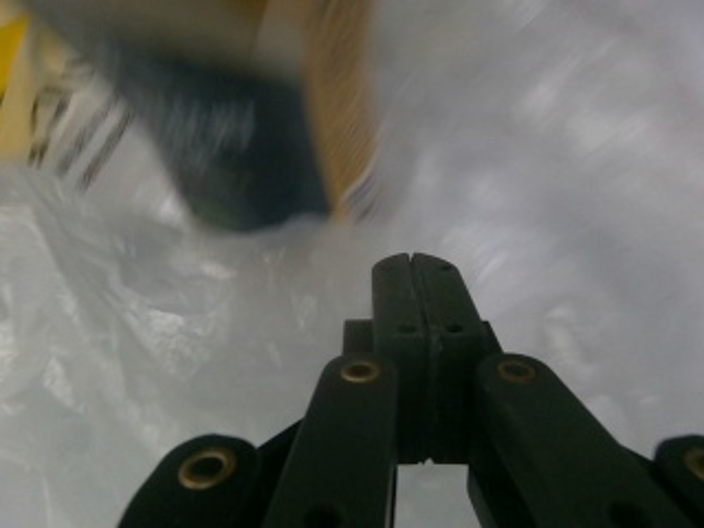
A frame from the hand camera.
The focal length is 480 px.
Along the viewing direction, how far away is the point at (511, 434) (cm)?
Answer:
Roughly 5.8 cm.
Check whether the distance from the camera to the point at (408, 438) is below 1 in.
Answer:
No.
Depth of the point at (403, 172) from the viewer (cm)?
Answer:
Roughly 15.6 cm.
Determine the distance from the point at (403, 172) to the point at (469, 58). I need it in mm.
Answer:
Roughly 50 mm.
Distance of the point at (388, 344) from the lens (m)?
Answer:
Roughly 0.080 m.
